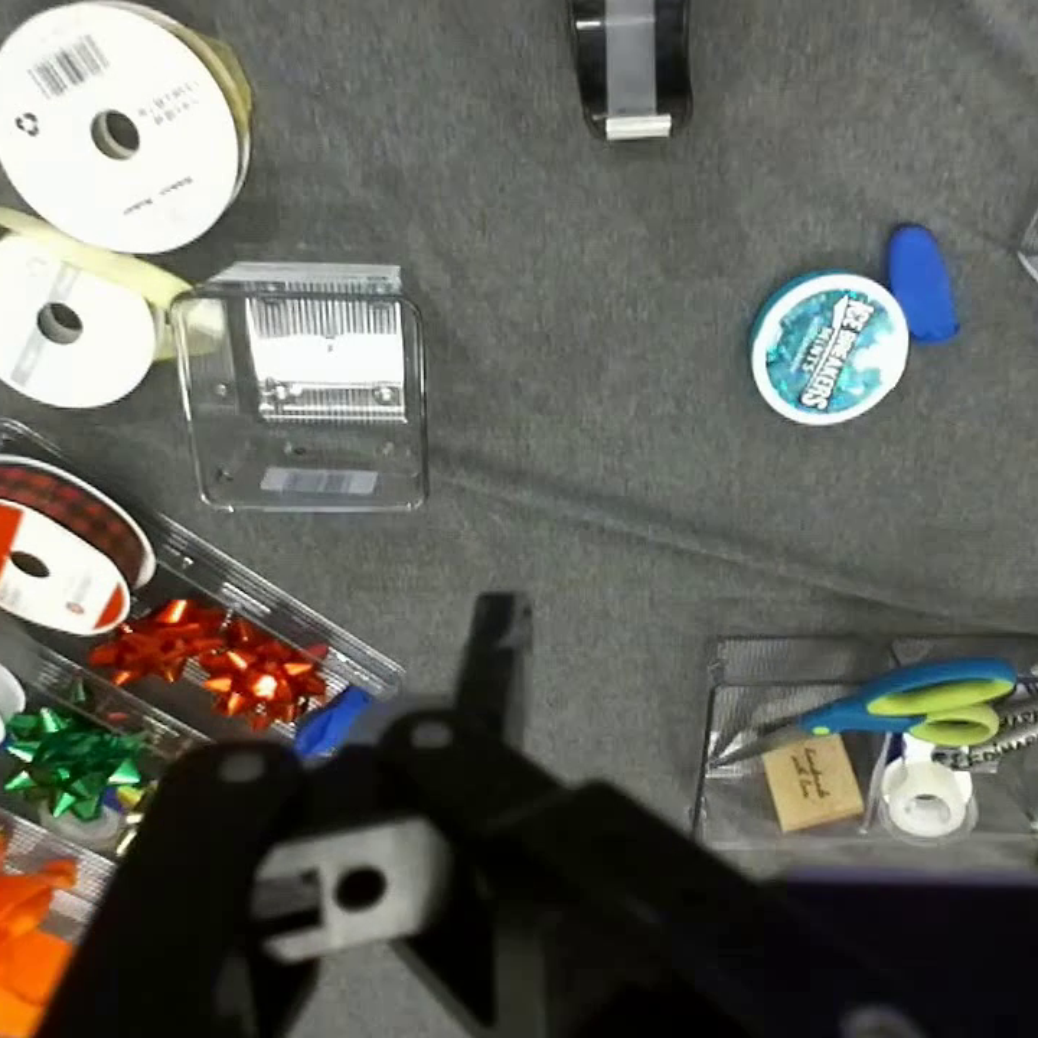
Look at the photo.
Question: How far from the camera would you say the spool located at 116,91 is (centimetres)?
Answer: 43.4 centimetres

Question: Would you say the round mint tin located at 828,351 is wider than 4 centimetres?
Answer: yes

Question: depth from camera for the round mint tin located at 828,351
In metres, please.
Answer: 0.517 metres

